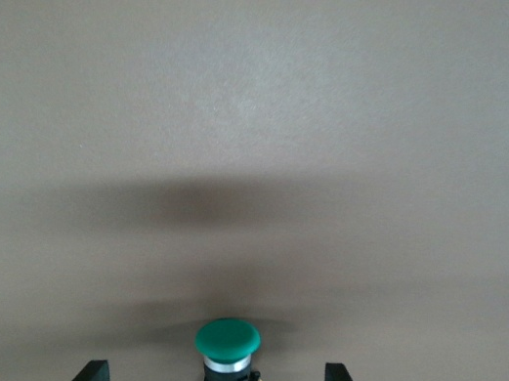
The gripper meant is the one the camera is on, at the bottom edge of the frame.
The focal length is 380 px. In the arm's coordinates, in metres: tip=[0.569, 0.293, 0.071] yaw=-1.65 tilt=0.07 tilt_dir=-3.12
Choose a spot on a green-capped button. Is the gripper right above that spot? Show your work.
Green-capped button: pixel (228, 339)
Where the gripper would land: (226, 306)
Gap right in the picture ≈ 0.001 m
Gap up in the picture ≈ -0.013 m
Picture right, in the arm's axes = (cos(yaw), sin(yaw)) = (cos(-1.65), sin(-1.65)) = (-0.079, -0.997)
Picture up, in the arm's axes = (-sin(yaw), cos(yaw)) = (0.997, -0.079)
Move = gap right × picture right + gap up × picture up = 0.001 × (-0.079, -0.997) + (-0.013) × (0.997, -0.079) = (-0.013, 0.000) m
Goal = tip + move = (0.569, 0.293) + (-0.013, 0.000) = (0.556, 0.293) m
Length of the move = √((-0.013)² + 0.000²) = 0.013 m
Lined up (within 0.02 m)? 0.013 < 0.02, so yes
